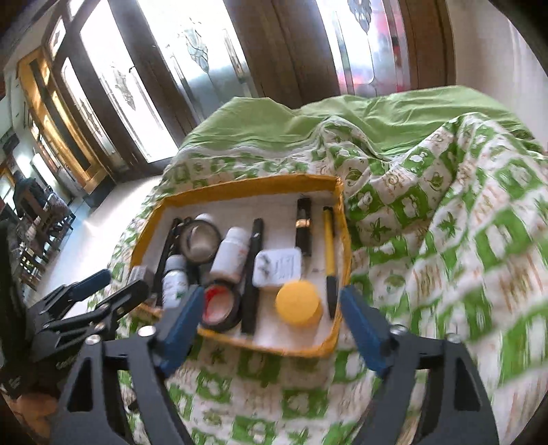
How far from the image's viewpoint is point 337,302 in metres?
0.189

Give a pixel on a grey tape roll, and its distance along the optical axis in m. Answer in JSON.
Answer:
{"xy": [200, 241], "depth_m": 0.263}

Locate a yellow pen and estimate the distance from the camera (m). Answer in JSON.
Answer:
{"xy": [329, 246], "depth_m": 0.223}

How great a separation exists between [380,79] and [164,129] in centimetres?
146.7

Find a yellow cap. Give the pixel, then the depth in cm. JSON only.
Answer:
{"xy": [298, 303], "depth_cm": 17.5}

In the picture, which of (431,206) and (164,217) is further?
(164,217)

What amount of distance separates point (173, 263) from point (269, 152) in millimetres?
256

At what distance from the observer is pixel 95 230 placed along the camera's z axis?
5.288ft

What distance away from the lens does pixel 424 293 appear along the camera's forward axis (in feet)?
0.475

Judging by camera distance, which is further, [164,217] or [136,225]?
[136,225]

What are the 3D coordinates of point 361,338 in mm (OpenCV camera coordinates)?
(36, 44, 72)

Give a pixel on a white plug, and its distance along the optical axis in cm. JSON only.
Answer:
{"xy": [277, 267], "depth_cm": 21.1}

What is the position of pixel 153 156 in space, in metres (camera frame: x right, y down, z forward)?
(-1.098, -0.674, 1.617)

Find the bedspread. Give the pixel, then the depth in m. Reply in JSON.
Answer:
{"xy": [445, 240], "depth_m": 0.152}

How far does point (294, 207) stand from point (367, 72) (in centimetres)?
89.9

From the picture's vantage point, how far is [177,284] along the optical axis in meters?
0.227

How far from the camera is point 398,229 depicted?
197 mm

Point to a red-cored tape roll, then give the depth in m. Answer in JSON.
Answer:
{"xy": [219, 305], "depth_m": 0.228}

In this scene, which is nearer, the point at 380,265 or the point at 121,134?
the point at 380,265

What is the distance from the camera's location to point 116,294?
12.7 cm

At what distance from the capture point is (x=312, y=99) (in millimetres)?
882

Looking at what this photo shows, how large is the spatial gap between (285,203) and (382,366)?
0.238 metres

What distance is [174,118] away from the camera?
3.979ft
